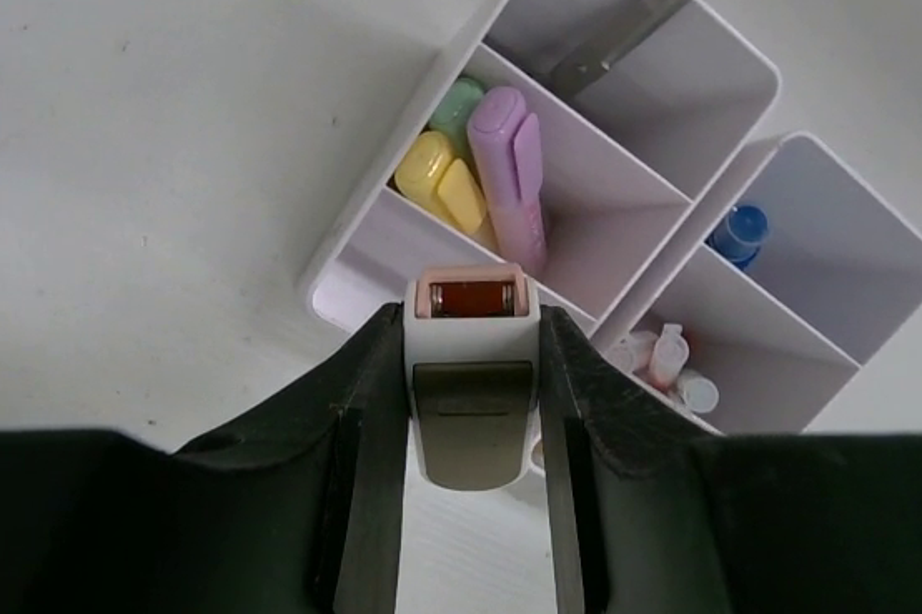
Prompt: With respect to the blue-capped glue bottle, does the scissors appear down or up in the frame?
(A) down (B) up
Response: B

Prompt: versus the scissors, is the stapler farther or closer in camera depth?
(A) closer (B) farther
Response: A

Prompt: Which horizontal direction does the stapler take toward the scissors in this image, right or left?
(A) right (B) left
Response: A

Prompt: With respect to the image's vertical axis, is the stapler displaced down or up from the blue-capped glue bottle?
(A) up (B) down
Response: B

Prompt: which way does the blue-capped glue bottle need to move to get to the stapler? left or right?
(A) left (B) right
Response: A

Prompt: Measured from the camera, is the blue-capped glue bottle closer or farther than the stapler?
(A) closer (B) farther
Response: B

